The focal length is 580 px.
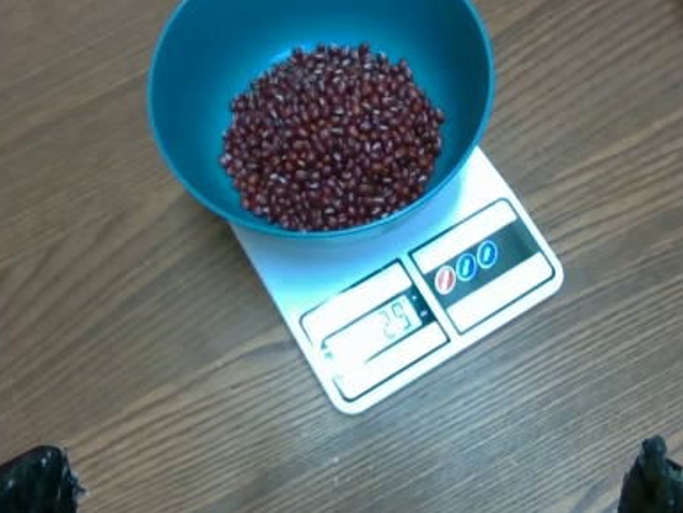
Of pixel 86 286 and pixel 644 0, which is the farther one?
pixel 644 0

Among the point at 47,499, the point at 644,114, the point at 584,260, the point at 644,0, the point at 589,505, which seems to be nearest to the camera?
the point at 47,499

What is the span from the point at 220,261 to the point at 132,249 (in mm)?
59

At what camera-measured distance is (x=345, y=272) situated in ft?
1.084

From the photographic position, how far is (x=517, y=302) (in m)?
0.324

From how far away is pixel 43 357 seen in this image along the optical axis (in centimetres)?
35.1

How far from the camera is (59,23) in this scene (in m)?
0.434

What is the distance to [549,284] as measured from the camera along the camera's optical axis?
326 mm

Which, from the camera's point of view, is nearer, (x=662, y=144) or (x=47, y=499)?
(x=47, y=499)

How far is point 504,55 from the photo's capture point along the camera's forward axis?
395 millimetres

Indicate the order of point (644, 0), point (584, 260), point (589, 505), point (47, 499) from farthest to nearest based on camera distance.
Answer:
point (644, 0) > point (584, 260) > point (589, 505) > point (47, 499)

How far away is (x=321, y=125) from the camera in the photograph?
1.065ft

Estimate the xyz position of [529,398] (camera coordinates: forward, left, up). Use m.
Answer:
(0.321, -0.106, -0.080)

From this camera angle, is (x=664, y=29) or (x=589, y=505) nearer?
(x=589, y=505)

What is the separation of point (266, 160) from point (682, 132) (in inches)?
10.44

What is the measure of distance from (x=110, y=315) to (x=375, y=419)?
17.4 cm

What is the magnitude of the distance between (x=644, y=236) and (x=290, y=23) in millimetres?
248

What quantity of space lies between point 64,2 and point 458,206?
33.6 centimetres

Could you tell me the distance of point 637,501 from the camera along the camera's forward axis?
0.089 metres

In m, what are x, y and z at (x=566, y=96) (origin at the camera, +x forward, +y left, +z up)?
(0.381, -0.149, 0.106)

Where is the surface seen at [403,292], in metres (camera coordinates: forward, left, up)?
(0.327, -0.035, -0.020)

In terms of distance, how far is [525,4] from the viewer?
40.7 centimetres

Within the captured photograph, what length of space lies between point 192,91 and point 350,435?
0.683ft
